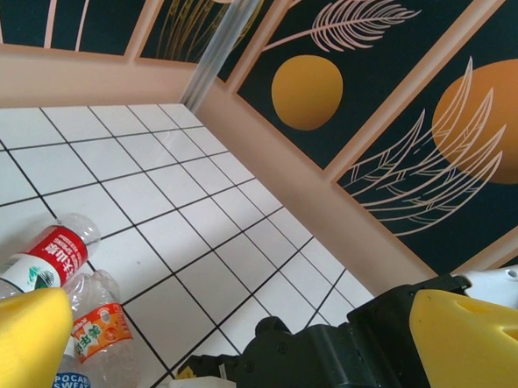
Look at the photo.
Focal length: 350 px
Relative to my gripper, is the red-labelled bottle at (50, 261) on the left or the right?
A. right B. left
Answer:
B
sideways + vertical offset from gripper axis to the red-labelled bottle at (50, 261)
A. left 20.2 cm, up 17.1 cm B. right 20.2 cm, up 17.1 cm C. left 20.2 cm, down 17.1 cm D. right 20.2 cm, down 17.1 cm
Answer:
C
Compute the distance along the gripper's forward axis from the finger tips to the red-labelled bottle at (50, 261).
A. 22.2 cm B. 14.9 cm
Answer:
A
